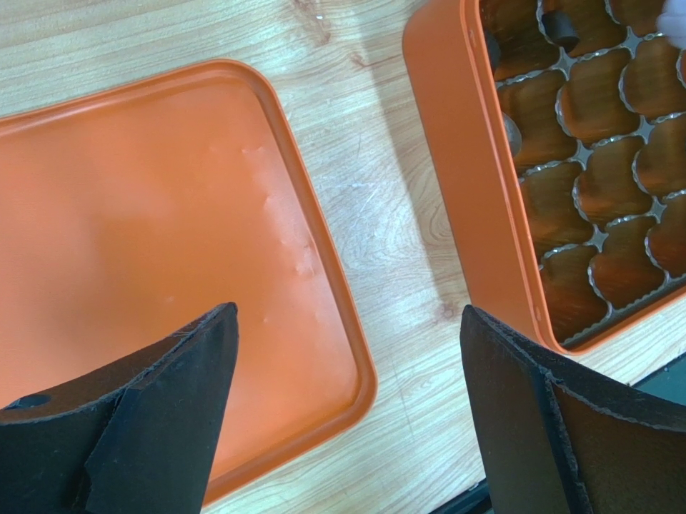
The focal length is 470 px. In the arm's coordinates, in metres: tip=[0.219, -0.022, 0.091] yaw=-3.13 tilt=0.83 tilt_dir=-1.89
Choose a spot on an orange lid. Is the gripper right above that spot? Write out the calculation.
Orange lid: at (48, 214)
Where the gripper would land: (293, 283)
Error right in the picture ≈ -0.103 m
Error up in the picture ≈ 0.033 m
Picture right, in the arm's axes = (cos(yaw), sin(yaw)) = (cos(-3.13), sin(-3.13)) = (-1.000, -0.012)
Picture up, in the arm's axes = (-sin(yaw), cos(yaw)) = (0.012, -1.000)
Move = error right × picture right + error up × picture up = -0.103 × (-1.000, -0.012) + 0.033 × (0.012, -1.000) = (0.103, -0.032) m
Target = tip + move = (0.219, -0.022) + (0.103, -0.032) = (0.322, -0.054) m
Length of the move = √(0.103² + (-0.032)²) = 0.108 m
Lined up (within 0.02 m)? 0.108 ≥ 0.02, so no
